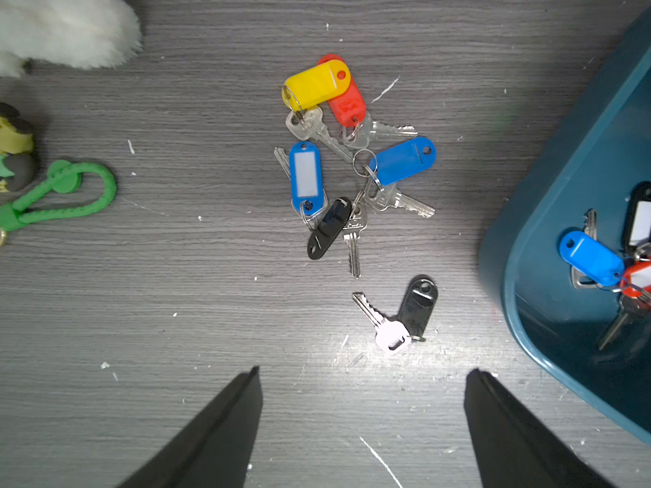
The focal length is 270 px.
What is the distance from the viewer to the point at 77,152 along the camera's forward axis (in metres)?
0.22

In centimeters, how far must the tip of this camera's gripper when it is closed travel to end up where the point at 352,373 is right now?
12.6

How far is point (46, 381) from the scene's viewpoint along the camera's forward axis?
0.807 ft

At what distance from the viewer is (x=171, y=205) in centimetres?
21.6

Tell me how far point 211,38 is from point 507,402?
0.25m

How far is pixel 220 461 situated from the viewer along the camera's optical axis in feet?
0.26

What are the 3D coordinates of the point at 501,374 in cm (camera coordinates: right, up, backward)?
(13.6, -9.4, -19.7)

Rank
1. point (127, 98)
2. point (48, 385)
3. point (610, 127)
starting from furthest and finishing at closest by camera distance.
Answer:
point (48, 385), point (127, 98), point (610, 127)

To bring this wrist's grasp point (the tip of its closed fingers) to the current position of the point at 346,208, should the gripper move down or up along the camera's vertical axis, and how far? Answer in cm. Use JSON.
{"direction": "up", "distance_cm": 7.0}

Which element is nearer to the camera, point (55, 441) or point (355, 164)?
point (355, 164)

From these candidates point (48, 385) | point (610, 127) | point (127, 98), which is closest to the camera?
point (610, 127)

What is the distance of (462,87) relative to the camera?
17.8cm

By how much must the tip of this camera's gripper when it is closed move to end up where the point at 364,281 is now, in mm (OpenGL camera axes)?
(19, 22, -107)

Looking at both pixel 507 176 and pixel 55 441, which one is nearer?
pixel 507 176

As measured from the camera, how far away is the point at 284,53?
0.630ft

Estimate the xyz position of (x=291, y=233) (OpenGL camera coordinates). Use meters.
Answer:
(-0.024, 0.008, -0.206)

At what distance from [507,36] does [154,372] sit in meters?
0.35

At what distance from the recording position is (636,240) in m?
0.17

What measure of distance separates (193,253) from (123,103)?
11.2 cm

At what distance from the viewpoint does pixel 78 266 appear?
0.756ft

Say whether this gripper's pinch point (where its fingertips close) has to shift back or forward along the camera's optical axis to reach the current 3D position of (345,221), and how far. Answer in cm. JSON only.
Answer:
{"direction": "forward", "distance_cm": 8.5}

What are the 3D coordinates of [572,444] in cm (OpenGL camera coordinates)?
(19.3, -14.7, -19.6)

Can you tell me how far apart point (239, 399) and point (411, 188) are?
0.16 metres

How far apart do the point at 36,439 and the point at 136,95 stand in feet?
0.88

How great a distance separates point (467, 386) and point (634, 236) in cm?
19.2

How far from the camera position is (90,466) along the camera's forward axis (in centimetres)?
25.1
